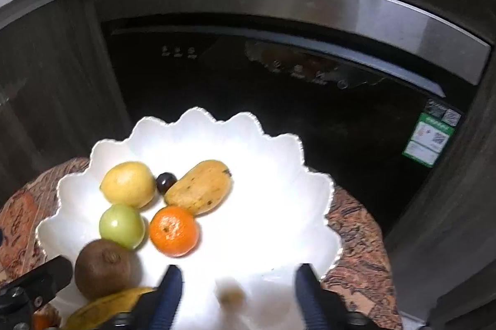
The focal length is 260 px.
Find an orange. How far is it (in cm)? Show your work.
Position in the image: (173, 226)
Endpoints: (156, 213), (192, 249)
Span in the image = sqrt((192 - 156)^2 + (249 - 213)^2) = 51 px
Physical span: about 4.7 cm
Depth = focal length * physical span / span in the image = 260 * 4.7 / 51 = 24.0 cm
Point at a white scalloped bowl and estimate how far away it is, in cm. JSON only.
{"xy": [270, 226], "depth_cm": 25.3}
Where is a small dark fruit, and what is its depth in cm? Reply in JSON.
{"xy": [166, 180], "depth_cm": 27.3}
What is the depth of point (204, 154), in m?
0.29
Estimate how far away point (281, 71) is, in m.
0.28
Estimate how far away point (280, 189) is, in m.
0.26
